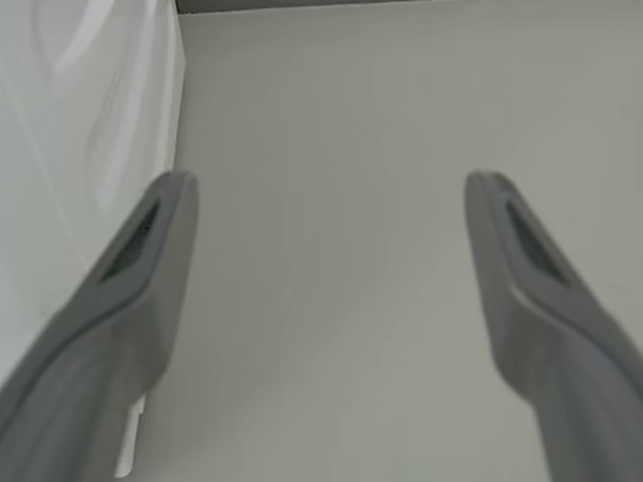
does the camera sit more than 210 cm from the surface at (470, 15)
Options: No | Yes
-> No
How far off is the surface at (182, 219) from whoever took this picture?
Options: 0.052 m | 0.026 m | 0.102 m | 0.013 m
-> 0.102 m
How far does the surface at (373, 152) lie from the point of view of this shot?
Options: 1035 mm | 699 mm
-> 699 mm
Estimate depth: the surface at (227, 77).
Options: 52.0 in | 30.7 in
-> 30.7 in
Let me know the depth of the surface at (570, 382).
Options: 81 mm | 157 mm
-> 81 mm
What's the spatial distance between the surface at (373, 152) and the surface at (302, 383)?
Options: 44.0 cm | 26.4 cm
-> 26.4 cm
